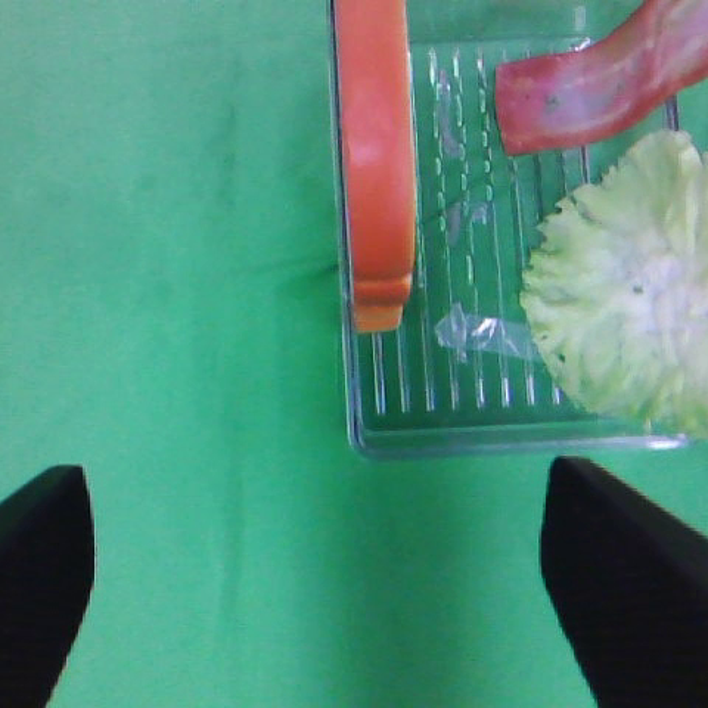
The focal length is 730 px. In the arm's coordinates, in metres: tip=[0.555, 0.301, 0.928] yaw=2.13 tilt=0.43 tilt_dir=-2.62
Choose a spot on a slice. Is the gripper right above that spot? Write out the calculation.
Slice: pixel (570, 99)
Spot straight below the gripper: (295, 425)
Gap right in the image ≈ 0.121 m
Gap up in the image ≈ 0.148 m
Image right, in the arm's axes = (cos(yaw), sin(yaw)) = (cos(2.13), sin(2.13)) = (-0.531, 0.848)
Image up, in the arm's axes = (-sin(yaw), cos(yaw)) = (-0.848, -0.531)
Move = gap right × image right + gap up × image up = 0.121 × (-0.531, 0.848) + 0.148 × (-0.848, -0.531) = (-0.190, 0.024) m
Goal = tip + move = (0.555, 0.301) + (-0.190, 0.024) = (0.365, 0.325) m
Distance to move = √((-0.190)² + 0.024²) = 0.192 m
Lined up (within 0.02 m)? 0.192 ≥ 0.02, so no
